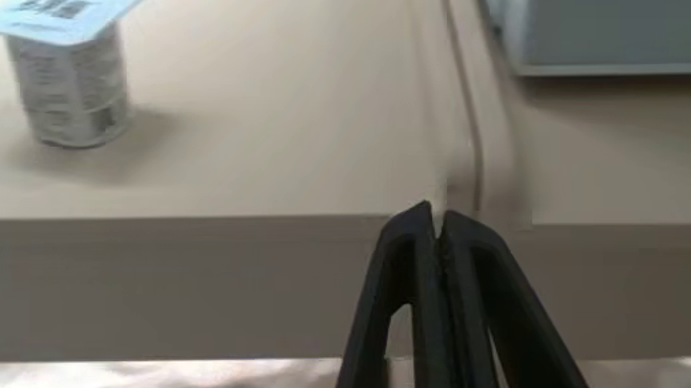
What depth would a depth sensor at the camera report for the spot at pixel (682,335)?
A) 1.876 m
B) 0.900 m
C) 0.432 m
C) 0.432 m

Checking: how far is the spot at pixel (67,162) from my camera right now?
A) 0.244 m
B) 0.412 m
B) 0.412 m

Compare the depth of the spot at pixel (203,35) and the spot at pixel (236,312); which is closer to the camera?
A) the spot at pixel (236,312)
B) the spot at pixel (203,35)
A) the spot at pixel (236,312)

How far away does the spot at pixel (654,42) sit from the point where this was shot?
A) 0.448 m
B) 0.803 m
A) 0.448 m

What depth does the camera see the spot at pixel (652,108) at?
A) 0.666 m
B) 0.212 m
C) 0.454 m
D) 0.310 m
C) 0.454 m

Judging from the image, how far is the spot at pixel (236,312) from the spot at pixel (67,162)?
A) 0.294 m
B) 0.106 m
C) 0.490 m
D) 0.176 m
B) 0.106 m

